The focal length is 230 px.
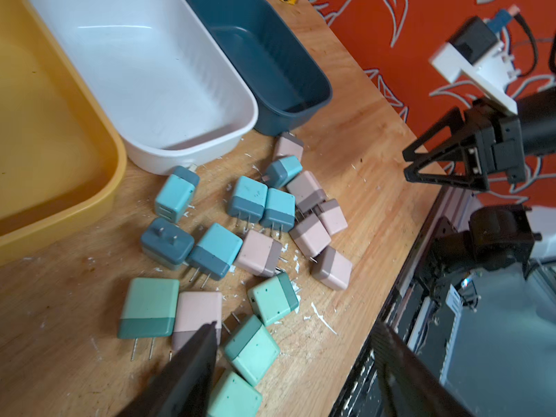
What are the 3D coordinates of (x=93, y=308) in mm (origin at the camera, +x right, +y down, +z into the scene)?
(-160, 81, 218)

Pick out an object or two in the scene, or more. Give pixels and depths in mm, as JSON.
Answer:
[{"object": "pink plug", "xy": [197, 310], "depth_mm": 225}, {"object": "edge mint plug", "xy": [148, 307], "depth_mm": 212}]

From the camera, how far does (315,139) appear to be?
0.427 metres

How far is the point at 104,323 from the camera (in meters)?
0.216

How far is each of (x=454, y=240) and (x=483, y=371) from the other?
210mm

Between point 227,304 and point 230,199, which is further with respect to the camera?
point 230,199

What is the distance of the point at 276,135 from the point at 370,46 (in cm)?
50.3

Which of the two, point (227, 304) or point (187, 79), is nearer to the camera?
point (227, 304)

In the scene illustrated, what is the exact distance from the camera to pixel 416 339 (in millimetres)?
355

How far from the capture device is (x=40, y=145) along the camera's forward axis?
0.244m

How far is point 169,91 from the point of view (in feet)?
1.080

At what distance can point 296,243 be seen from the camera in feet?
1.077

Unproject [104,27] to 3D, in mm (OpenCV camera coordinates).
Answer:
(-229, -224, 318)

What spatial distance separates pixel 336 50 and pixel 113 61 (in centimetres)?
51.2

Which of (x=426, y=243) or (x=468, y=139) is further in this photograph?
(x=426, y=243)

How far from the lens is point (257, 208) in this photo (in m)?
0.295

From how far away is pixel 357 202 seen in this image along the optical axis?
41.3 cm

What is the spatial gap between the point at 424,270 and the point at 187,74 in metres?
0.503
